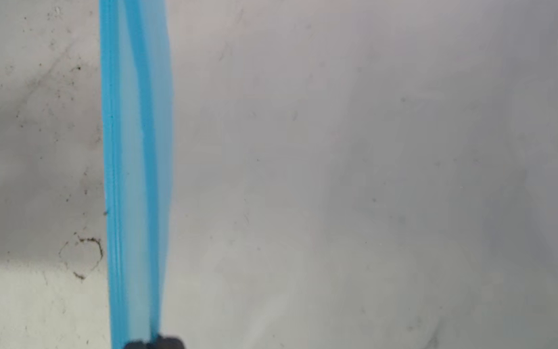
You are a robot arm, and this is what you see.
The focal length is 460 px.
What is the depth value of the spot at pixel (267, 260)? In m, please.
Its depth is about 0.201 meters.

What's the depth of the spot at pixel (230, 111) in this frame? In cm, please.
It's about 20.7 centimeters away.

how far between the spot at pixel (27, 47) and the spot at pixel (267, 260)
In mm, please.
Close to 167 millimeters.

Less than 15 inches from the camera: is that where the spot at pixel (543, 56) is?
Yes.

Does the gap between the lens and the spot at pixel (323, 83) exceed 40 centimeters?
No.

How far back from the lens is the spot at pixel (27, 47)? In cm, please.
22.5 centimeters, roughly.

